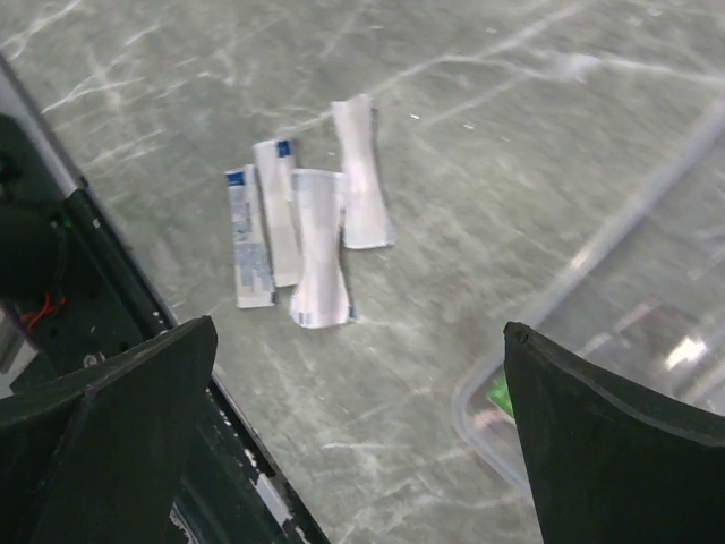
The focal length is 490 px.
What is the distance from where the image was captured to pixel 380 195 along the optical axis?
265 millimetres

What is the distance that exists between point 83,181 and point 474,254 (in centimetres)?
26.4

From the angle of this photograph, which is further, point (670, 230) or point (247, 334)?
point (247, 334)

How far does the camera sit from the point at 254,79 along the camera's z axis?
0.953ft

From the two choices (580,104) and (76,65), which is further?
(76,65)

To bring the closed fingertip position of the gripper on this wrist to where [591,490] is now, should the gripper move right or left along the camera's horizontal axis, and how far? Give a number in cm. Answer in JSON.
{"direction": "right", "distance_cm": 4.3}

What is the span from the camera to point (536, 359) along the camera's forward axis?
0.117 m

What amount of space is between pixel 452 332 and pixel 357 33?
172 millimetres

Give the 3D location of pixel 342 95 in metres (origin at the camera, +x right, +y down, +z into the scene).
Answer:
(-0.011, -0.099, 0.275)

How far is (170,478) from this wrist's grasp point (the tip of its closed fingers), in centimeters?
6.2

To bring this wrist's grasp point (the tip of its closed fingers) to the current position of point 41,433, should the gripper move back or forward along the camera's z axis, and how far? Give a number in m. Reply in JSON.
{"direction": "back", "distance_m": 0.075}

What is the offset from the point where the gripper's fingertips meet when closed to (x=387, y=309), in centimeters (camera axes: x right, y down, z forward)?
(1.6, 0.3, 11.8)

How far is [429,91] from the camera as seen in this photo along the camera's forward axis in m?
0.260

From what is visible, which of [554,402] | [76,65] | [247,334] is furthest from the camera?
[76,65]

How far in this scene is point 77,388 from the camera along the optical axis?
3.62 inches

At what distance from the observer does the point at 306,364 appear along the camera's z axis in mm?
282

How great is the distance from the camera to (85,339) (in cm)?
31.7

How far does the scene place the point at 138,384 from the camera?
10.4cm

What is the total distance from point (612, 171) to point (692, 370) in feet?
0.330

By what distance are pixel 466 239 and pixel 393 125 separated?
0.074 m

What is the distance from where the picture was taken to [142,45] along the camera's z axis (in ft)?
1.030

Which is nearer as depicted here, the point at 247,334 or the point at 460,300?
the point at 460,300

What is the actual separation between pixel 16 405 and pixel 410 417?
0.207 meters

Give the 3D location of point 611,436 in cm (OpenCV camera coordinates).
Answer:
(4.1, 2.7, 8.0)

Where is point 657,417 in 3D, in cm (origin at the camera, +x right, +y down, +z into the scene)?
(4.6, 2.3, 7.5)

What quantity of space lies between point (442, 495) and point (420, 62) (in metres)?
0.231

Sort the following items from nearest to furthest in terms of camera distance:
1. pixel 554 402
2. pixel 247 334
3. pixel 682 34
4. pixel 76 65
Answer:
pixel 554 402
pixel 682 34
pixel 247 334
pixel 76 65
